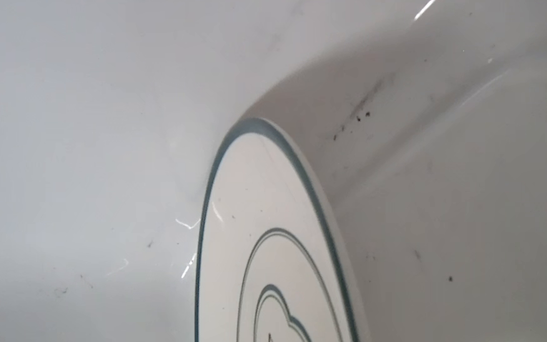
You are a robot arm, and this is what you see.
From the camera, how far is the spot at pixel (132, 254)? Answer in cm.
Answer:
about 21.9 cm
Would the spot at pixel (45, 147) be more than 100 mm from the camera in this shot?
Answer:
yes
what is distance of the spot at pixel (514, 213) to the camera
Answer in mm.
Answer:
about 99 mm
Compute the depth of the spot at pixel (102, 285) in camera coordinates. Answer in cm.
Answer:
about 21.4 cm
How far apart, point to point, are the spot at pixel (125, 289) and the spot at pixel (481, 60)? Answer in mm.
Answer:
about 183 mm
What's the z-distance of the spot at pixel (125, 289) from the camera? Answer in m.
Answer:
about 0.217 m
